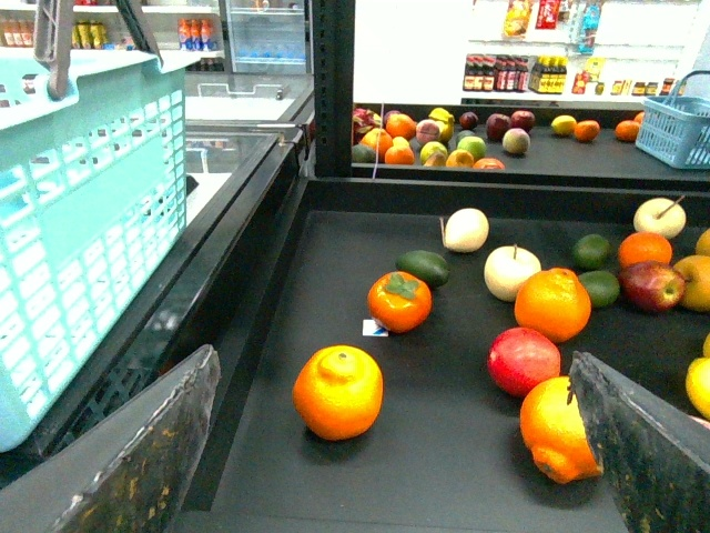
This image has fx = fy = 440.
Input: Estimate how far from the lens point column 201, row 263 is.
Output: 50.0 cm, roughly.
Input: Estimate how far from the lens point column 408, row 295 is.
Output: 62.5 cm, roughly.
Input: Estimate how far from the lens point column 69, row 101 is.
Output: 27.8 cm, roughly.
Input: Estimate how far from the lens point column 702, row 373 is.
Output: 52.2 cm, roughly.
Input: Estimate how far from the lens point column 443, row 489 is.
Output: 44.0 cm, roughly.
Input: Estimate how far from the lens point column 67, row 451 is.
Output: 6.7 cm, roughly.
Input: what depth is point column 424, row 156 at
Output: Somewhere near 115.2 cm.
